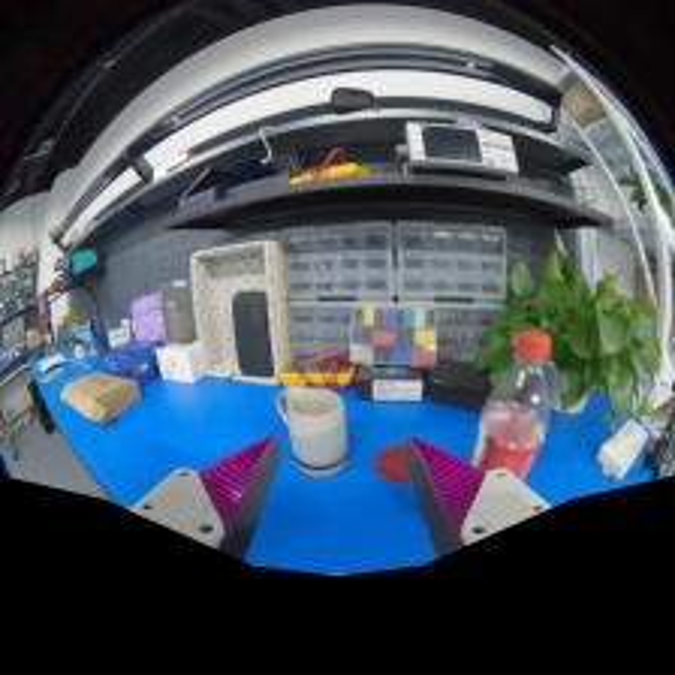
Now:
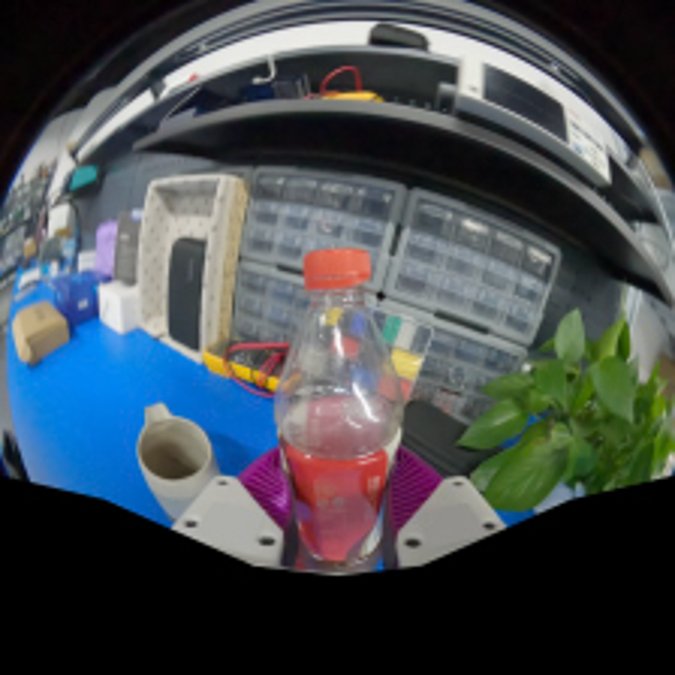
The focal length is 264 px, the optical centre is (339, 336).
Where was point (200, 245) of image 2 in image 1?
[260, 295]
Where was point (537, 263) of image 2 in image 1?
[491, 243]
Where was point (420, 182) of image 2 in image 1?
[399, 214]
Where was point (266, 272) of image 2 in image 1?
[310, 305]
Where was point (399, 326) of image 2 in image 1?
[414, 314]
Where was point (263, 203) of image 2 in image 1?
[294, 256]
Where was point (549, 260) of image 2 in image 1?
[499, 238]
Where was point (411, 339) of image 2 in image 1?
[424, 319]
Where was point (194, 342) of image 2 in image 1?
[268, 369]
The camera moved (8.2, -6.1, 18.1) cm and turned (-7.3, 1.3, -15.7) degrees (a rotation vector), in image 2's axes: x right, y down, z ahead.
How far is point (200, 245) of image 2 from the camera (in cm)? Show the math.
Match in image 1: (260, 295)
Lens distortion: too large to triangulate
Estimated depth ≈ 39.0 cm
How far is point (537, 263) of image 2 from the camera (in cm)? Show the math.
Match in image 1: (491, 243)
Lens distortion: too large to triangulate
Estimated depth ≈ 32.3 cm
